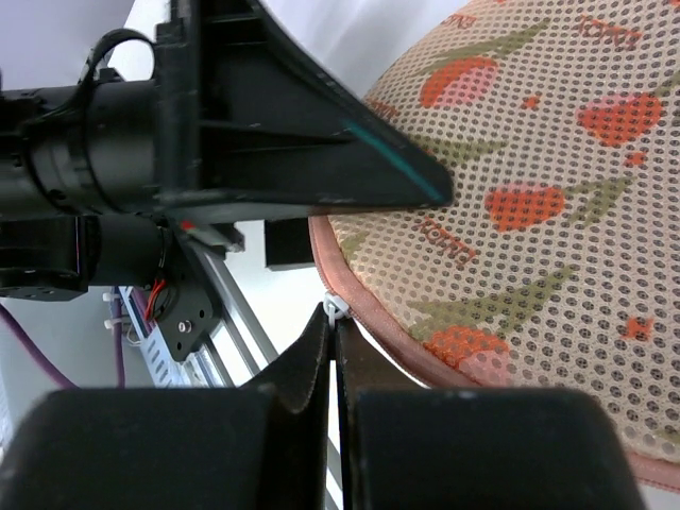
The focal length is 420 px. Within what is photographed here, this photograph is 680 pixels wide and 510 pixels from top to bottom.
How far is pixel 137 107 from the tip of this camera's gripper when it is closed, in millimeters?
110

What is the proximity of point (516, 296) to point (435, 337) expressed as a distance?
0.029 meters

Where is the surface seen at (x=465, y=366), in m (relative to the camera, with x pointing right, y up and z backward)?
(0.037, -0.032, -0.119)

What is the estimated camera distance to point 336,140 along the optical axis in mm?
131

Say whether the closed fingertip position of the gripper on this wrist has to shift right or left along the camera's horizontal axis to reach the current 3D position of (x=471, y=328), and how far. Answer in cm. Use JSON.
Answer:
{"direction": "right", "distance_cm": 4.2}

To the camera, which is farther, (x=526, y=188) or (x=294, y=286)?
(x=294, y=286)

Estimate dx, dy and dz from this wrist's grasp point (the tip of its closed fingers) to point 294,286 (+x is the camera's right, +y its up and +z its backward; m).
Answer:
(-0.027, 0.000, -0.132)

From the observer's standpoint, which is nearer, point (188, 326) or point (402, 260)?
point (402, 260)

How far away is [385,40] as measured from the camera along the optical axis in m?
0.251

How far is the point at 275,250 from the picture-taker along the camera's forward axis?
0.228 m

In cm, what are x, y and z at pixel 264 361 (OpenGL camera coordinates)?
(-5.2, -7.4, -29.1)

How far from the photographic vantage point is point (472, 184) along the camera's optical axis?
0.148m

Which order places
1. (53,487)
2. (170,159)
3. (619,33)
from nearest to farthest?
(53,487), (170,159), (619,33)

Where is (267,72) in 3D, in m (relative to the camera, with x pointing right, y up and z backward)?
(-0.023, 0.060, -0.136)

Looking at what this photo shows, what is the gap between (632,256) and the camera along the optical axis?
0.416 ft

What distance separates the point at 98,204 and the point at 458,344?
15.4 cm

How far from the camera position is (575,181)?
144 millimetres

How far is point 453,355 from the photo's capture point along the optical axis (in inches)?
4.76

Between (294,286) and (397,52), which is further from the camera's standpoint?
(294,286)

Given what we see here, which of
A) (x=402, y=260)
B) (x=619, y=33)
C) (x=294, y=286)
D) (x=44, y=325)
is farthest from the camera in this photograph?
(x=44, y=325)

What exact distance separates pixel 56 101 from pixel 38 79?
17.91 inches

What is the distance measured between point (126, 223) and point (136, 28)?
260 millimetres

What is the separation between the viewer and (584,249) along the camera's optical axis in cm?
13.1

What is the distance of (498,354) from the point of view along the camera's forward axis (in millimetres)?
120

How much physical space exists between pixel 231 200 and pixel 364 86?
0.174m

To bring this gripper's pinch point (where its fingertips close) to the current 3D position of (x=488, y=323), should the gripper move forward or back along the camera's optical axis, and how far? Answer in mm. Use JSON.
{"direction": "back", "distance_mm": 24}
